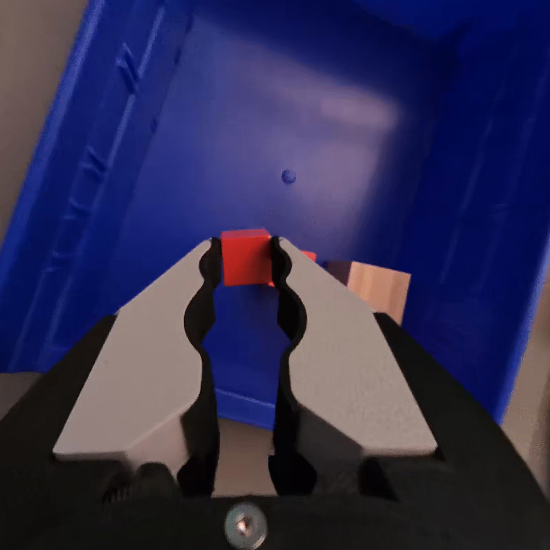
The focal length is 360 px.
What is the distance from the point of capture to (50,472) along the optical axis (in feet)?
0.19

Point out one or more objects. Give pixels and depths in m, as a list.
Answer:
- pale wooden cube (378,286): 0.219 m
- red cube (243,262): 0.145 m

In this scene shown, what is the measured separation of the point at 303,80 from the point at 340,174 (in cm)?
6.7

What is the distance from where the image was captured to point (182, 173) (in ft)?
0.75

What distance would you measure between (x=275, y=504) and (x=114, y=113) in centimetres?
17.1

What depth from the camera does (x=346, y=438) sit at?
0.07m

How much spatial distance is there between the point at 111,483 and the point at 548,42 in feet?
0.91

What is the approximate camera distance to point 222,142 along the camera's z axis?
0.23m

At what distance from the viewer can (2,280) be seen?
0.12 m

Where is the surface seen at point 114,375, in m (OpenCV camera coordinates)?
(-0.035, 0.021, 0.075)

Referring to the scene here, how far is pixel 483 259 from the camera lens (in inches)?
7.81

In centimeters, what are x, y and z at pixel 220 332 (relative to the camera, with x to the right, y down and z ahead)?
(-3.7, 3.8, 23.7)

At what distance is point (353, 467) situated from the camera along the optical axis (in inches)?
2.52

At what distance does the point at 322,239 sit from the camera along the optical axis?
25.1 centimetres
